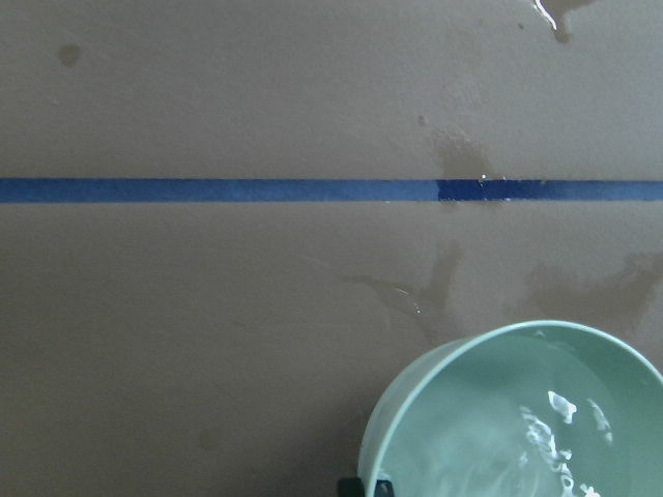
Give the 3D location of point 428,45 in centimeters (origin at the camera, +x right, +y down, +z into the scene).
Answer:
(4.4, -9.4, 22.0)

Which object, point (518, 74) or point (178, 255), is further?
point (518, 74)

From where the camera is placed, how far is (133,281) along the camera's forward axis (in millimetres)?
192

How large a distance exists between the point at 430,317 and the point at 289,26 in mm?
142

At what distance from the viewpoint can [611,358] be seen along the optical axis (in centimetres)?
19.1

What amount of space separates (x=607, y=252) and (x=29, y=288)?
0.848ft

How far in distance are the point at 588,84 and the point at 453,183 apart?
0.089m

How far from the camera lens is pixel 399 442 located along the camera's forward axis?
192 mm

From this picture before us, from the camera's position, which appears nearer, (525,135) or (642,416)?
(642,416)

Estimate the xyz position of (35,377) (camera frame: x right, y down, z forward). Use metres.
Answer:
(-0.113, 0.048, 0.184)

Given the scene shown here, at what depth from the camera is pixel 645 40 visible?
0.244 m

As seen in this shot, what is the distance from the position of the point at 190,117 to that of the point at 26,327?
0.340ft

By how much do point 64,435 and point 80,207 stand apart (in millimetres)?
89

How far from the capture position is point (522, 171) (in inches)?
9.04

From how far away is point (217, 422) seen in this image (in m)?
0.198

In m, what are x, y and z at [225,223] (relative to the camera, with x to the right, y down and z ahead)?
(-0.044, -0.012, 0.200)

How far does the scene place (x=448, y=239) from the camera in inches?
8.71

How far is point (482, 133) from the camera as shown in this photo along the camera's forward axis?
226 millimetres

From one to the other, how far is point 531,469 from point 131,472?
0.166m

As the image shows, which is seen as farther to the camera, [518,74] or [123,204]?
[518,74]

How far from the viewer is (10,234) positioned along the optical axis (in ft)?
0.601
